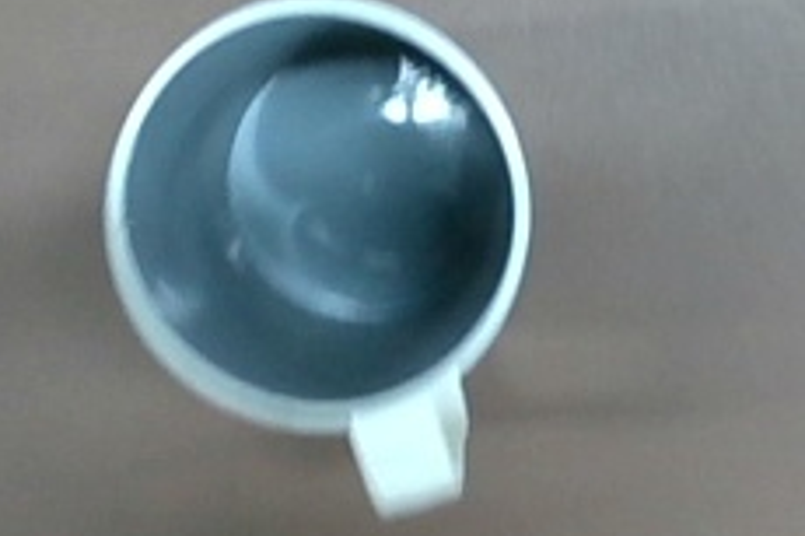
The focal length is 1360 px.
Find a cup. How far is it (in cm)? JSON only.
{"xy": [316, 194], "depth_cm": 35.7}
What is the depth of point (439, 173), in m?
0.355
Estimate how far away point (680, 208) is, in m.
0.357
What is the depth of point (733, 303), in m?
0.360
